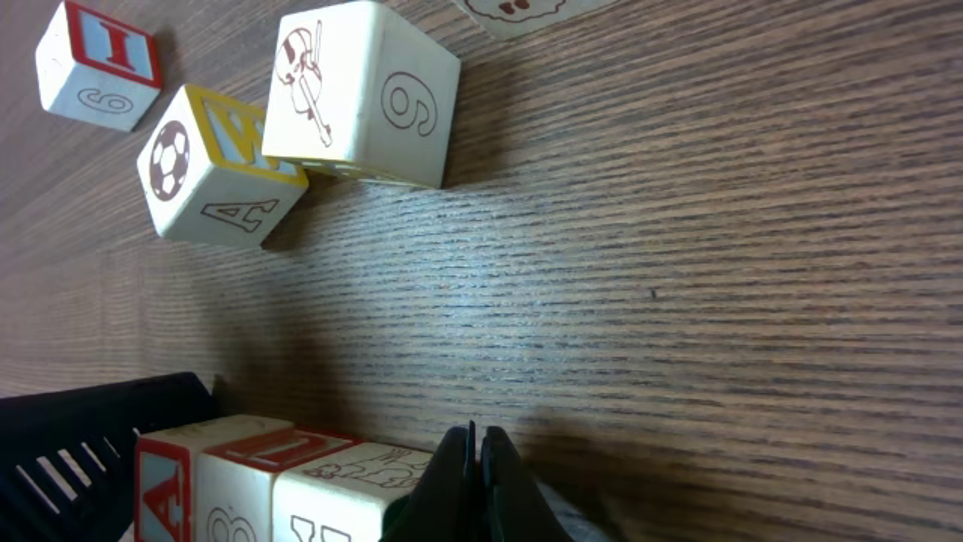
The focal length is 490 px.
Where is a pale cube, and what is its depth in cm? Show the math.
Location: (221, 190)
Edges: (182, 239), (260, 109)
Apparent size = √((260 − 182)² + (239 − 109)²) = 152 px
Actual size ≈ 4.2 cm
Depth = focal length × actual size ÷ apparent size = 490 × 4.2 ÷ 152 = 13.5 cm
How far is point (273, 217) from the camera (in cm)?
14.2
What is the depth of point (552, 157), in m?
0.100
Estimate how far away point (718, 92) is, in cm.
8.3
